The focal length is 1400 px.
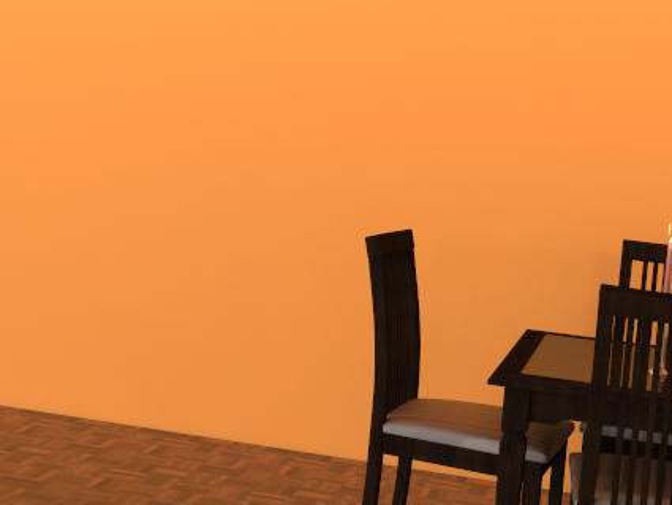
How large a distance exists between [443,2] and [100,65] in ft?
3.71

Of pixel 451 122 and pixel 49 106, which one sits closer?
pixel 451 122

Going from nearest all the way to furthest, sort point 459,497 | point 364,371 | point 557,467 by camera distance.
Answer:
point 557,467
point 459,497
point 364,371

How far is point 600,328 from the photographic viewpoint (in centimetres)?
254

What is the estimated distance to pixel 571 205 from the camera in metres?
4.17

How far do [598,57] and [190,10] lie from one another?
1282 mm

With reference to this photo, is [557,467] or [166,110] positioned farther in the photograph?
[166,110]

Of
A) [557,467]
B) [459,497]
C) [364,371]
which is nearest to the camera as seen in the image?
[557,467]

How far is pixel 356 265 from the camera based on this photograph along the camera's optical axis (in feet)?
14.2

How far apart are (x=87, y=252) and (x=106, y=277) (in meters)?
0.10

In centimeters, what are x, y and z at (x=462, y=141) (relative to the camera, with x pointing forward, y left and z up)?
(423, -38, 33)

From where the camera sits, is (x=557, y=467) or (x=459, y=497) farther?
(x=459, y=497)

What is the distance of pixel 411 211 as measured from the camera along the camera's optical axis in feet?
14.0

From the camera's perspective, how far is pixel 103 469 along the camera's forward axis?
4007mm

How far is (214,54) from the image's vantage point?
14.4ft

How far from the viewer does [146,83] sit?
4.45 meters

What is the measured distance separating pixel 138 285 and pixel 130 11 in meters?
0.88

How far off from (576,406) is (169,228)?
1972 mm

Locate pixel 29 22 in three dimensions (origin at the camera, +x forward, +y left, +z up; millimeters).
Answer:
(4530, 1002, 748)

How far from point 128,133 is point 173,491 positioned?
48.0 inches

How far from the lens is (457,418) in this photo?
3.12 meters

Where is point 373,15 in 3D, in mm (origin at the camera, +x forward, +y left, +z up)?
(4261, -116, 727)

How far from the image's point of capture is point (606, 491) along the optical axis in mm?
2644
